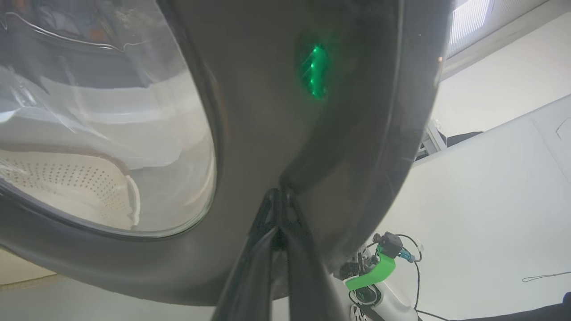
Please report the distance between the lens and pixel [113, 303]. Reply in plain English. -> Around 0.439 m.
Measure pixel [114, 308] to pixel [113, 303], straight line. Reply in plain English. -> Roughly 0.012 m in a straight line.
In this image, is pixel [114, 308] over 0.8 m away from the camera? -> no
